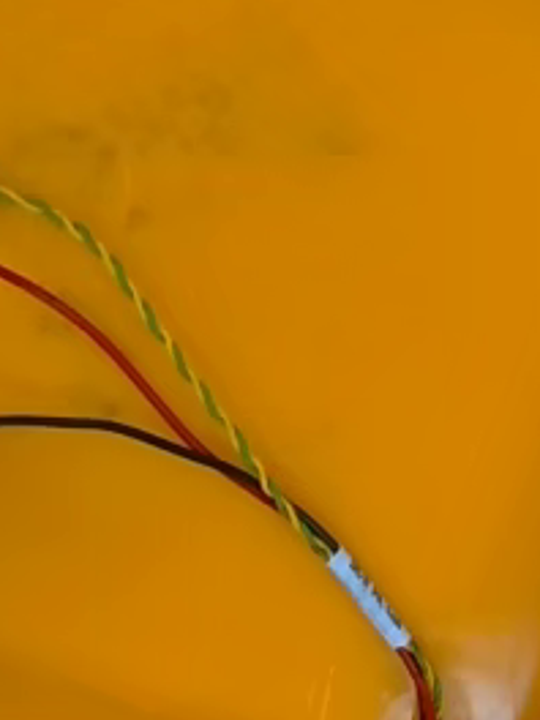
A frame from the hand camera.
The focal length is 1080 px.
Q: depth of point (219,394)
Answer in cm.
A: 20 cm
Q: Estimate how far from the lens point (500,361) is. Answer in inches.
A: 8 in
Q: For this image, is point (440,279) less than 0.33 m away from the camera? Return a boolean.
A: True
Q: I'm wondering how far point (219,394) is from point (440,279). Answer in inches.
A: 2 in
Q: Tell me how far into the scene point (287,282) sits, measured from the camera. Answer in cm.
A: 19 cm
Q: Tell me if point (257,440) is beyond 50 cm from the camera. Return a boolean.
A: False
